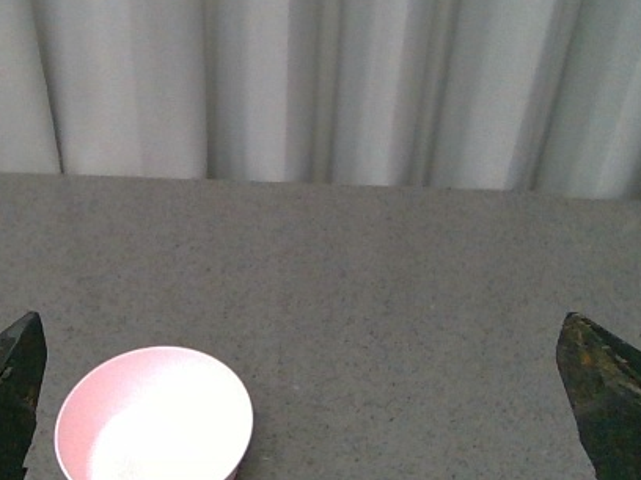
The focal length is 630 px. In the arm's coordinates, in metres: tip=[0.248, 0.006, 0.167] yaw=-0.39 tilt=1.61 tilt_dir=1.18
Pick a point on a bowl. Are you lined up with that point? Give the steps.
Bowl: pixel (154, 435)
Where the gripper would land, going straight down: below the image
Error right in the image ≈ -0.073 m
Error up in the image ≈ 0.223 m
Image right, in the arm's axes = (cos(yaw), sin(yaw)) = (cos(-0.39), sin(-0.39)) = (0.925, -0.380)
Image up, in the arm's axes = (-sin(yaw), cos(yaw)) = (0.380, 0.925)
Move = error right × image right + error up × image up = -0.073 × (0.925, -0.380) + 0.223 × (0.380, 0.925) = (0.017, 0.234) m
New position = tip + move = (0.248, 0.006) + (0.017, 0.234) = (0.265, 0.240) m
Distance to move = √(0.017² + 0.234²) = 0.235 m
Lined up (within 0.02 m)? 0.235 ≥ 0.02, so no
